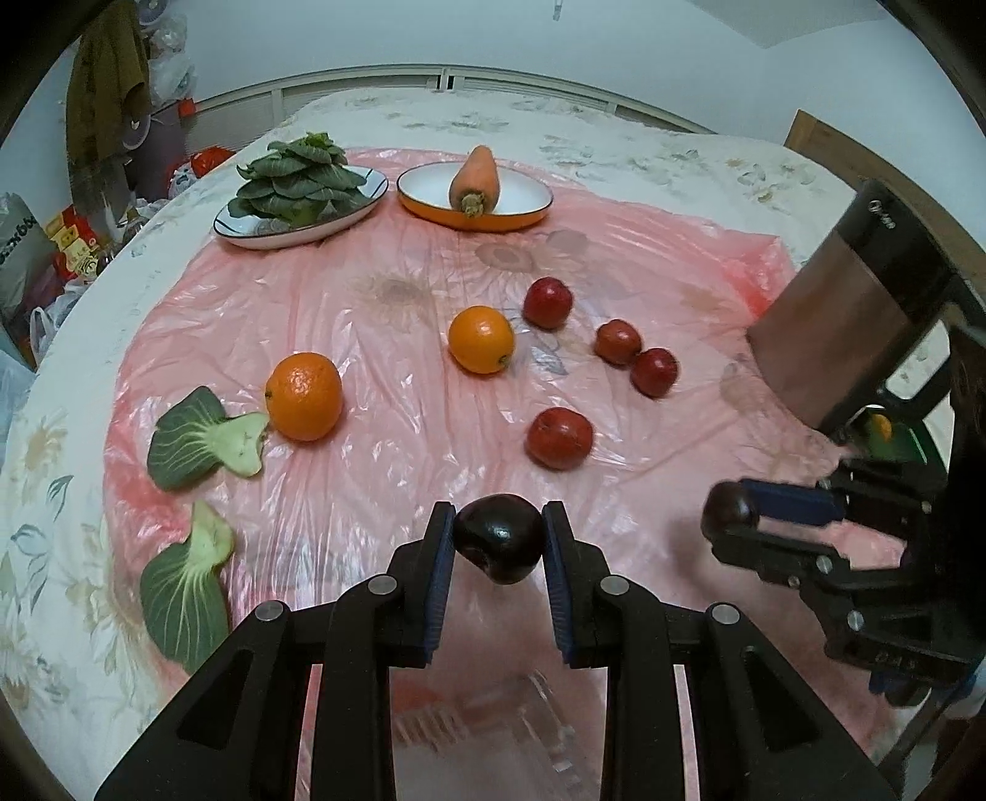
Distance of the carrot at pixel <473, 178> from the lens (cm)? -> 30.7 cm.
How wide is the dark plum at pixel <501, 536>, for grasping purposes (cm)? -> 2.8 cm.
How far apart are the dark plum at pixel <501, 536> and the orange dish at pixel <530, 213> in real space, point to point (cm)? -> 32.9 cm.
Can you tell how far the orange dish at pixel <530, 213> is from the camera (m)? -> 0.333 m.
